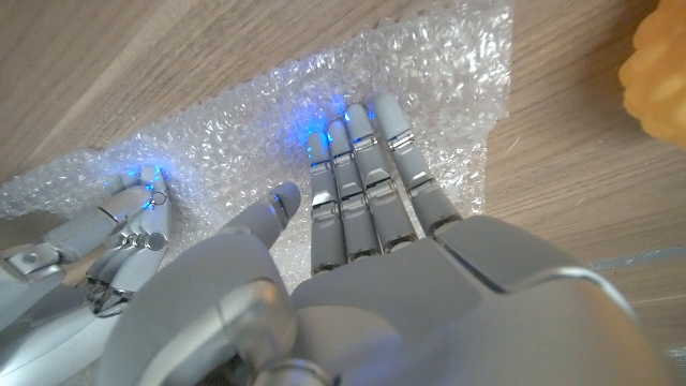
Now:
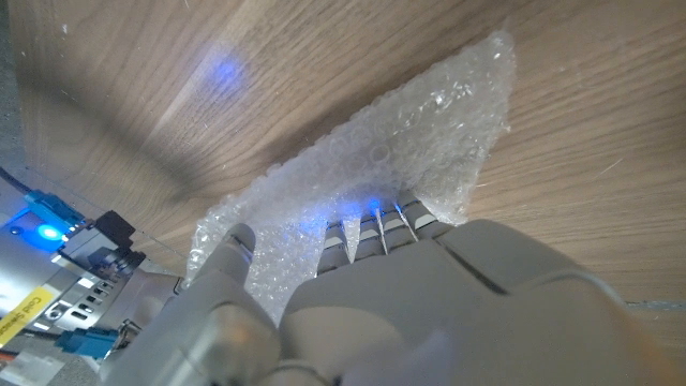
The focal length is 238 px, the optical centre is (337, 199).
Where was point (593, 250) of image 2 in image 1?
[502, 186]
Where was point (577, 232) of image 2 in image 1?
[489, 169]
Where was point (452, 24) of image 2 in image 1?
out of view
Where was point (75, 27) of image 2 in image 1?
out of view
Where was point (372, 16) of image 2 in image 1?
out of view
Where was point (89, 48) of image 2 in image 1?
out of view
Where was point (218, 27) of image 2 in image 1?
out of view
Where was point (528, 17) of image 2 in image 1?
out of view
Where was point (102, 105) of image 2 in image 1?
out of view
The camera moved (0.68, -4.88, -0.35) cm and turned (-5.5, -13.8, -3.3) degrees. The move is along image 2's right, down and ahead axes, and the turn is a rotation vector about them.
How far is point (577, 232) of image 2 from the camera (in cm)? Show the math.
In image 1: (489, 169)
Lens distortion: small
Without the rotation = (489, 169) rotated by (5.5, 13.8, 3.3) degrees = (593, 149)
Disparity in y = 149 - 232 = -83 px
Pixels from centre = 149 - 199 = -50 px
Depth = (focal length * move down - pixels from centre * move ahead) / disparity = (238 * (-4.88) - (-50) * (-0.35)) / (-83) = (-1161.44 - 17.5) / (-83) = -1178.94 / (-83) = 14.2 cm
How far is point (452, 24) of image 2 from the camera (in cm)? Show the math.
In image 1: out of view, so can't triangulate
Depth ≈ 9.8 cm
